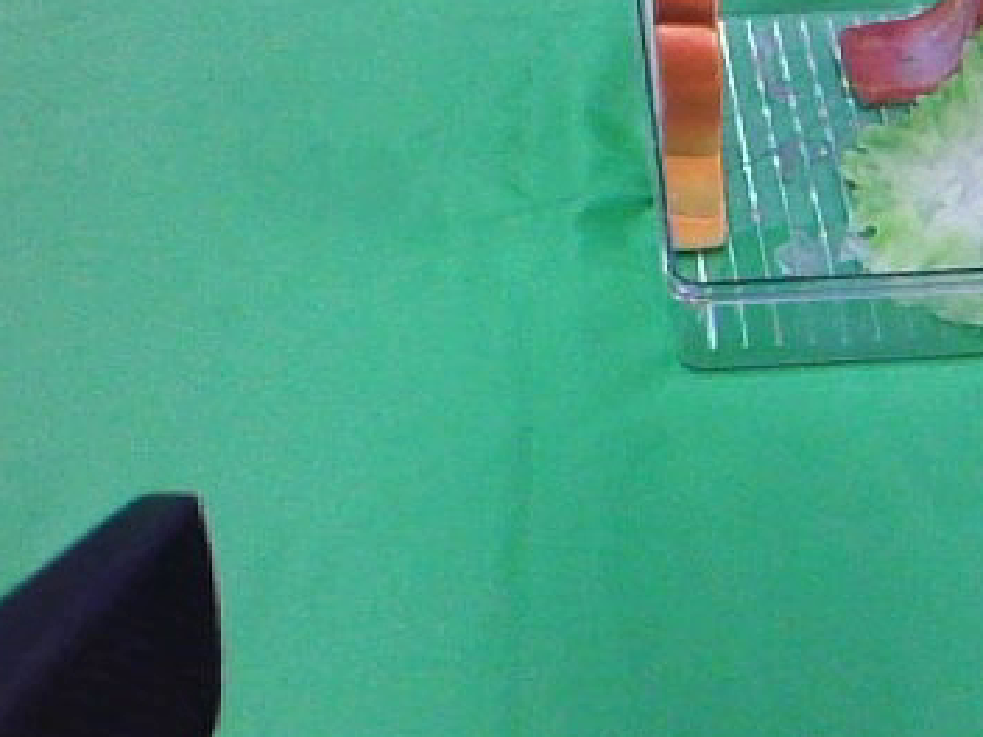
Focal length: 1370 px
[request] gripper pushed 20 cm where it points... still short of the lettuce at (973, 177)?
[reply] yes
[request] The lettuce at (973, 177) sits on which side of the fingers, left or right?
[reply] right
